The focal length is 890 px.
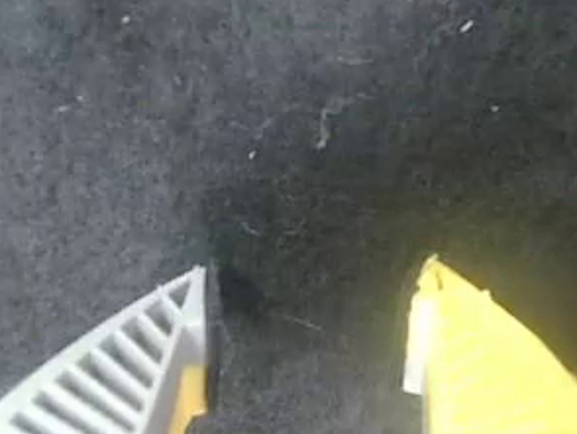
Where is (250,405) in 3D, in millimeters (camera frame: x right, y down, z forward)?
(-6, 27, 132)

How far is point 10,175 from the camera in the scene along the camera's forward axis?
119mm

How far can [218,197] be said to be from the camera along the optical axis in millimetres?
119

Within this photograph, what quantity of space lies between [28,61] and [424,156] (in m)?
0.052

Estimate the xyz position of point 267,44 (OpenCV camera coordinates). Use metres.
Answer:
(-0.003, -0.021, 0.110)

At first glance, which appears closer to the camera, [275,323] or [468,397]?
[468,397]

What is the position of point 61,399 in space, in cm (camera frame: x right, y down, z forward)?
(-2.4, 1.9, 9.8)

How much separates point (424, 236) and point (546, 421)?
0.109 feet

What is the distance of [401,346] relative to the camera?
0.422 ft

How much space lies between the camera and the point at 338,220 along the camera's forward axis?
120 millimetres

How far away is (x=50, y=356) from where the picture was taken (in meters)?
0.129

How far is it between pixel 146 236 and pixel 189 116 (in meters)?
0.018

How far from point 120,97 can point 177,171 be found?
0.040 ft

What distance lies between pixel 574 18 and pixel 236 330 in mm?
62

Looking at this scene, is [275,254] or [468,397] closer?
[468,397]

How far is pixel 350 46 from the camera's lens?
0.110 metres

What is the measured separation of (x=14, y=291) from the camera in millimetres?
126

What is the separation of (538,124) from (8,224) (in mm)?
72

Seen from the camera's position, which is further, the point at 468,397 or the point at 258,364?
the point at 258,364

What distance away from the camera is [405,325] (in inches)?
5.01

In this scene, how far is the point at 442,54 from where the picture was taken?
0.362 feet
